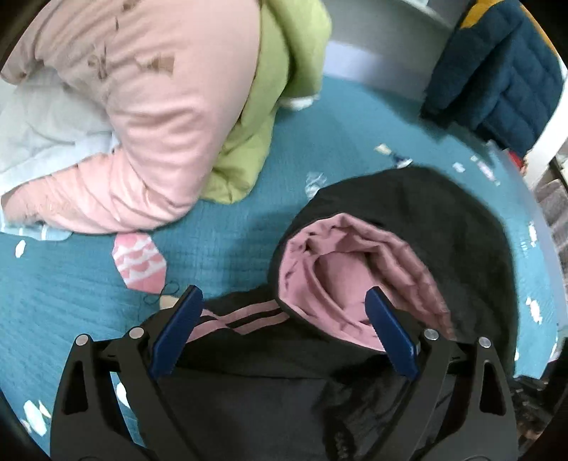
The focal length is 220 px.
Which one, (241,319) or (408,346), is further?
(241,319)

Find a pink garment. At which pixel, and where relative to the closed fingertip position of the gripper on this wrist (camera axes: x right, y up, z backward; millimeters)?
(160, 116), offset (-101, 126, -9)

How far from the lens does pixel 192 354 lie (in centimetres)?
14.9

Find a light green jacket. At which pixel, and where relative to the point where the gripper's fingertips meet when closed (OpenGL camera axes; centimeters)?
(269, 88), offset (-1.9, 21.1, -10.2)

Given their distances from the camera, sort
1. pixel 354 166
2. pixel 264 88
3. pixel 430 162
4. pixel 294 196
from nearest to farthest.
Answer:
pixel 264 88, pixel 294 196, pixel 354 166, pixel 430 162

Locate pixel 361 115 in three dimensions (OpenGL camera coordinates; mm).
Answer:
(197, 292, -480)

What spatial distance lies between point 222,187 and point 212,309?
0.155m

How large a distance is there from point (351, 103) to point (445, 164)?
307mm

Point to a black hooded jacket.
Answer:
(444, 220)

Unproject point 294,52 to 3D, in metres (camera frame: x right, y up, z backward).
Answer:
(0.014, 0.243, -0.227)

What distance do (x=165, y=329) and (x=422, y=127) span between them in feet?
2.508

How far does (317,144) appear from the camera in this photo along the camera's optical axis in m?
0.381

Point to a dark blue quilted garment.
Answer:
[497, 78]

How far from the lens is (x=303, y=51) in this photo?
0.230 m

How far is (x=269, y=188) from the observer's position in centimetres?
30.9

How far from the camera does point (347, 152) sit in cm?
38.6

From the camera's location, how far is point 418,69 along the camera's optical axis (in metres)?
0.539

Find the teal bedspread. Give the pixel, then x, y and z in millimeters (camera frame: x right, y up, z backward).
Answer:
(227, 227), at (-71, 2, -265)

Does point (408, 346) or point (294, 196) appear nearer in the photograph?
point (408, 346)

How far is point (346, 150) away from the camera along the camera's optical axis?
38.9 cm

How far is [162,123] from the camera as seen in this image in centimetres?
14.4

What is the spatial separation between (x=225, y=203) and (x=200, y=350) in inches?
7.35
